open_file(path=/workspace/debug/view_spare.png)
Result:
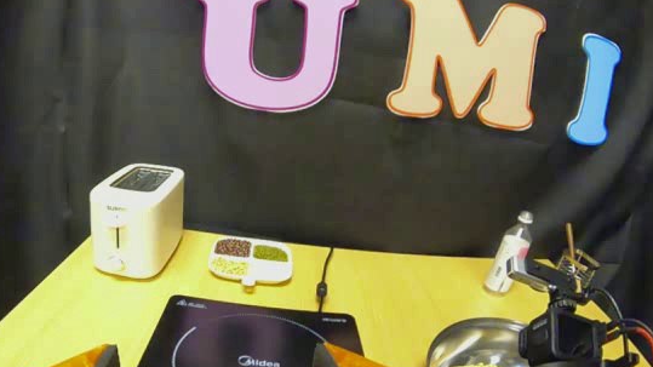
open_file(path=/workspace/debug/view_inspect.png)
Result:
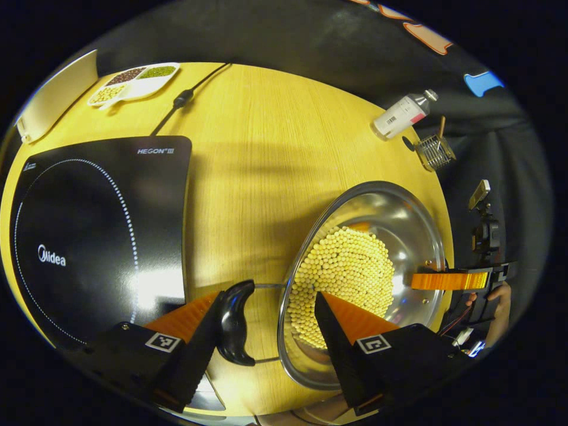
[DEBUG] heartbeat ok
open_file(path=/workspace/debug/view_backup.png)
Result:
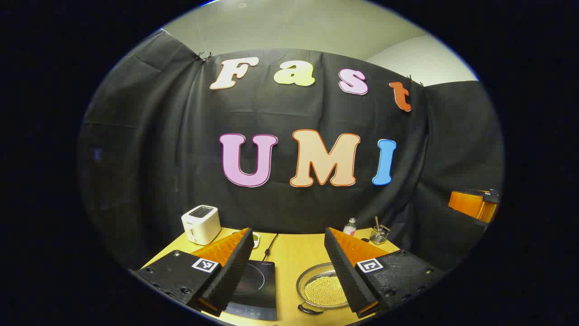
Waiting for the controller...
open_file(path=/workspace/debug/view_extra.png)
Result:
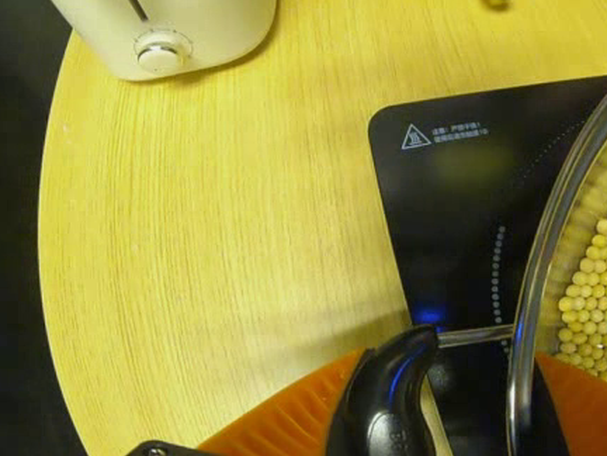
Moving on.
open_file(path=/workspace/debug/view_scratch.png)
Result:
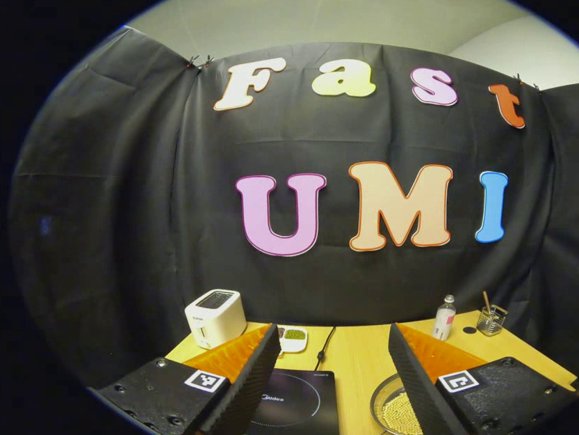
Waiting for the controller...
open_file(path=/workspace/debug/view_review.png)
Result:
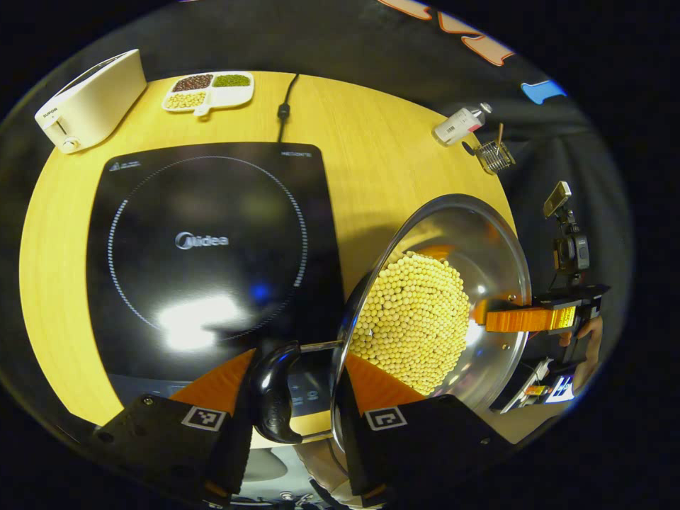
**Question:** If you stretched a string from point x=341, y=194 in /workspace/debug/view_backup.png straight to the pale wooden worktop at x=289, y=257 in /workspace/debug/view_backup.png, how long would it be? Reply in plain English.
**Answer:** About 43.9 cm.

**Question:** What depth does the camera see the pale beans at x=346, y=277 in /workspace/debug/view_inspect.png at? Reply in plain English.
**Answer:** The pale beans at x=346, y=277 in /workspace/debug/view_inspect.png sits about 20.7 cm away.

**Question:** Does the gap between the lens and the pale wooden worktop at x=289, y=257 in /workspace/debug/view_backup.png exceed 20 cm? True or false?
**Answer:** True.

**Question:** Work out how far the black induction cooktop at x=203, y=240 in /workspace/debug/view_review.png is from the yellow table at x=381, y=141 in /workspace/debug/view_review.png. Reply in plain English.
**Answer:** Somewhere around 36.2 cm.

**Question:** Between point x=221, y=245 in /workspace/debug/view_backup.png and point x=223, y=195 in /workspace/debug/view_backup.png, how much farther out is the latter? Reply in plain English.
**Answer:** Close to 60.4 cm.

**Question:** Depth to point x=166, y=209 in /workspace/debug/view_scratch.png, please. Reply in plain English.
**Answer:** 79.6 cm from the camera.

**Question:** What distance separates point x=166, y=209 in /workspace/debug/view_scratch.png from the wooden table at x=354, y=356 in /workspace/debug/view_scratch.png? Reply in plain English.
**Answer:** The distance is about 87.8 cm.

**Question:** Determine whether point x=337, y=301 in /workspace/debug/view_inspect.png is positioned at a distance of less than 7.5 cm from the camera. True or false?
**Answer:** False.

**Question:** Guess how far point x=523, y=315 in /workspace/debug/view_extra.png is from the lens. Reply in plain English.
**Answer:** Roughly 10.7 cm from the viewpoint.

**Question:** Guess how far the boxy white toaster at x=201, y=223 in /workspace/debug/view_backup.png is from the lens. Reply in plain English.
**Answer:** Depth: 49.2 cm.

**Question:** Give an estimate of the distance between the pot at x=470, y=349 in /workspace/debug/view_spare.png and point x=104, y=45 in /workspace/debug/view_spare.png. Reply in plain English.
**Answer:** Around 89.3 cm.

